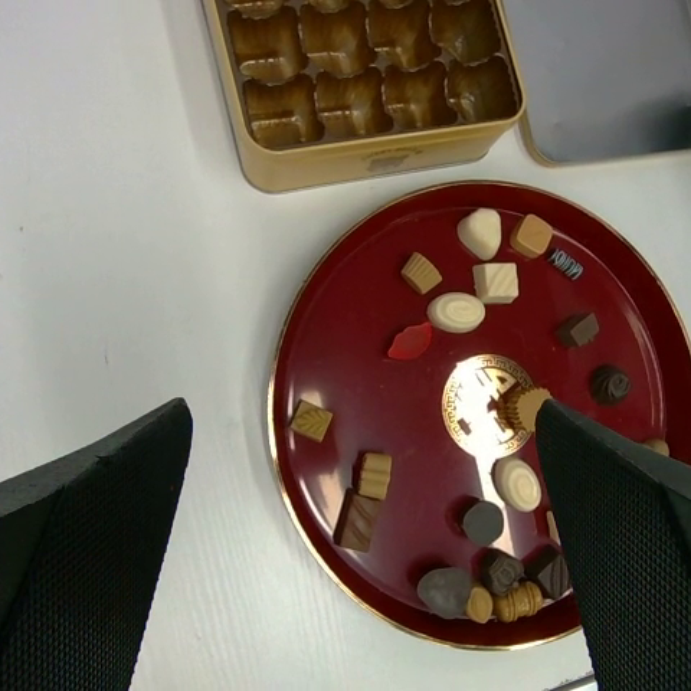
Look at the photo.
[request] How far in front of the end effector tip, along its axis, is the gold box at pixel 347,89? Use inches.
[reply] 11.0
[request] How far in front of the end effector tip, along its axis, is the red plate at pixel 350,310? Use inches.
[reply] 6.8
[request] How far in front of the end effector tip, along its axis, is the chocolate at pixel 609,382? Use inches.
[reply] 5.8
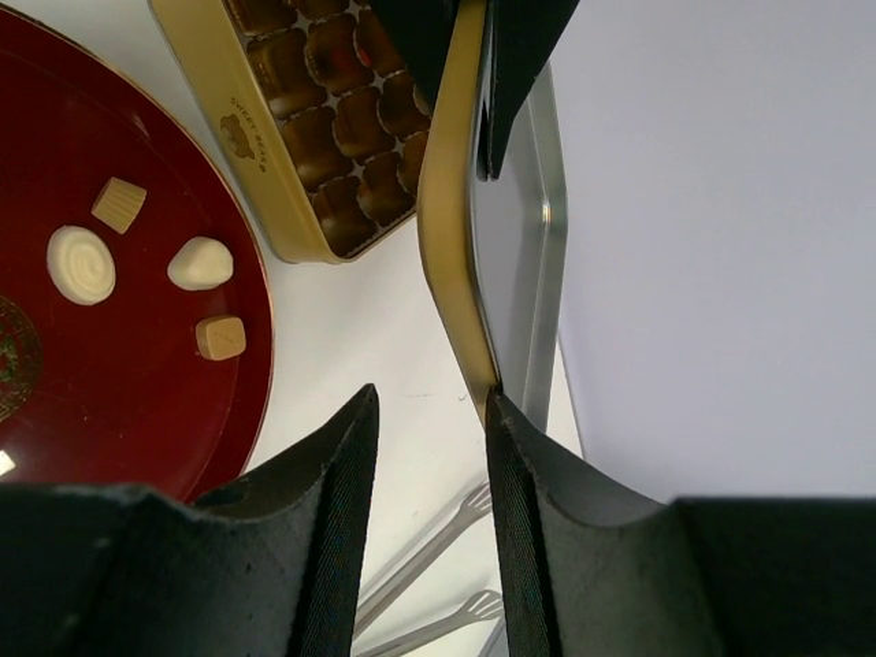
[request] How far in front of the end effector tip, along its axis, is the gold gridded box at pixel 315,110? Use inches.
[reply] 8.6
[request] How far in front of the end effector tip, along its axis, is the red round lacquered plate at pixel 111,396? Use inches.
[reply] 2.8
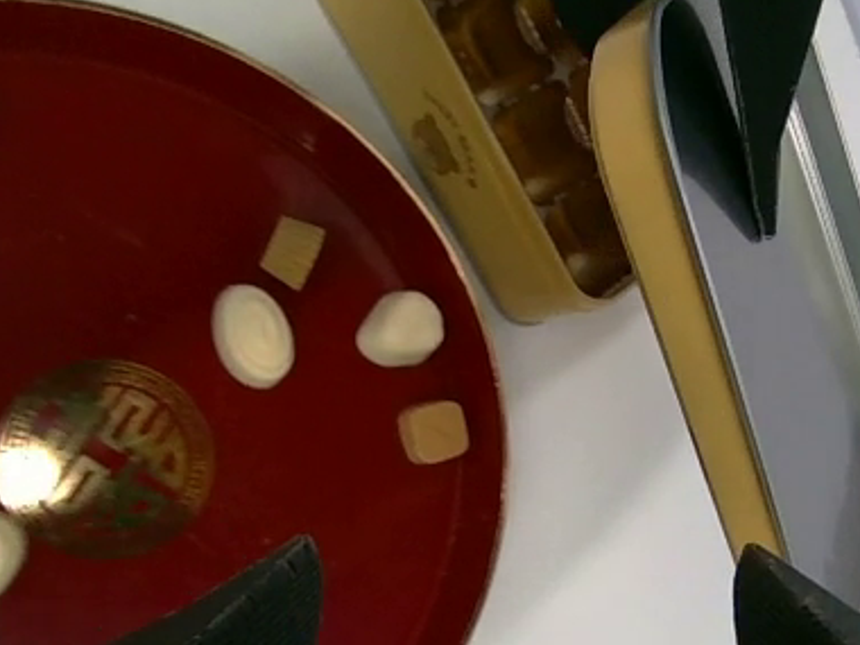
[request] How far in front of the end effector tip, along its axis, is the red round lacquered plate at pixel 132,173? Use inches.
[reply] 7.7
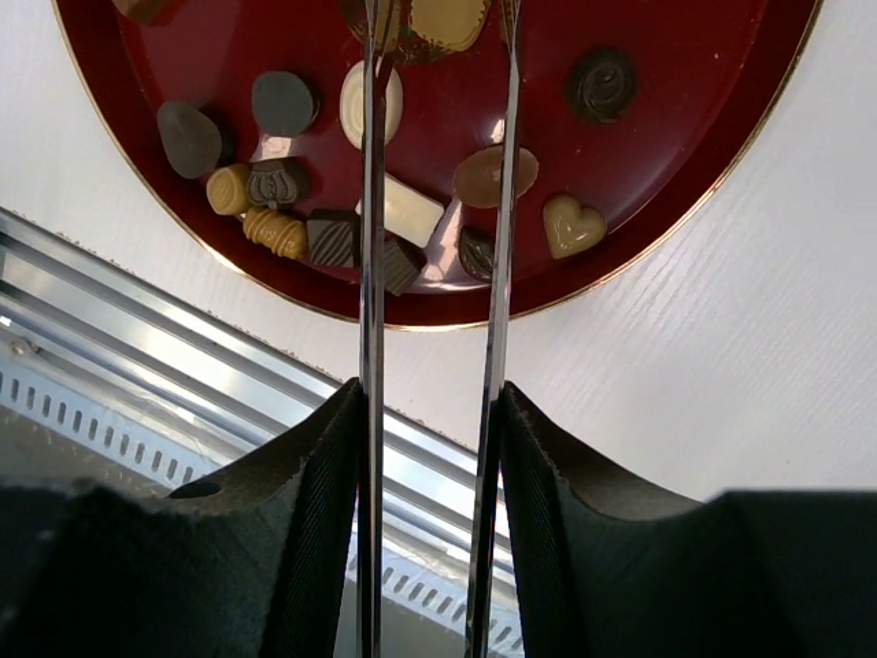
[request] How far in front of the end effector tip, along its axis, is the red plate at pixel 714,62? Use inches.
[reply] 5.4
